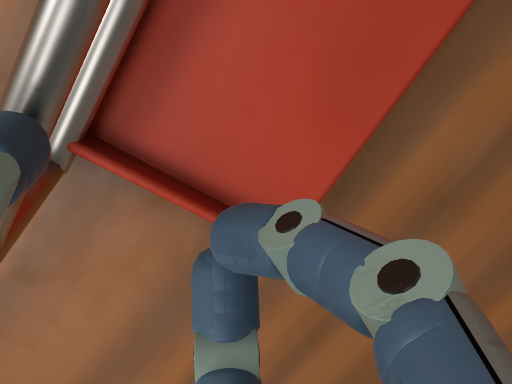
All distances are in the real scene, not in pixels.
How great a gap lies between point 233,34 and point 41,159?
113mm

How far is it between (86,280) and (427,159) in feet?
0.627

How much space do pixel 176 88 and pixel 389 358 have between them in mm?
165

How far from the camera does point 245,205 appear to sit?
0.411 feet

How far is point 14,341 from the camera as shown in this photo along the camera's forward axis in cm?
29.0

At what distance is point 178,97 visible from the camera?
0.213 metres

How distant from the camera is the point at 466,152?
0.235 m

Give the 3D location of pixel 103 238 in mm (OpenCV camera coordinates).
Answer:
(-80, 24, 256)

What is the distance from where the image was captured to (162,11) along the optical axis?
0.196m

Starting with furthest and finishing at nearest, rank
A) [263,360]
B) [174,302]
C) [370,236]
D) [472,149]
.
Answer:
[263,360], [174,302], [472,149], [370,236]

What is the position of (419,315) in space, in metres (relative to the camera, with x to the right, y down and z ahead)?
(0.024, 0.018, 0.071)

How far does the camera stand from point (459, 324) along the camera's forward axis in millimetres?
68

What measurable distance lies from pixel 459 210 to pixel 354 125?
0.078m

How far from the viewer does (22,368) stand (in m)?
0.301

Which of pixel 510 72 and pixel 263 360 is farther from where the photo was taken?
pixel 263 360

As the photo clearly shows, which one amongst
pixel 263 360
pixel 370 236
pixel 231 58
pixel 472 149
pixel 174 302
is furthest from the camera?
pixel 263 360

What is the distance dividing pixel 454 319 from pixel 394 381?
0.040ft

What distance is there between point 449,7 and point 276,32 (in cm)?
7.0

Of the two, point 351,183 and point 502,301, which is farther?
point 502,301

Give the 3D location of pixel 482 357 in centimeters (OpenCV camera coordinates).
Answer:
(2.9, 2.1, 6.3)

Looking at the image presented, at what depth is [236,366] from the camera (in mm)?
122

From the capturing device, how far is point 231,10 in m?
0.196

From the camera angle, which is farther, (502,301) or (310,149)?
(502,301)
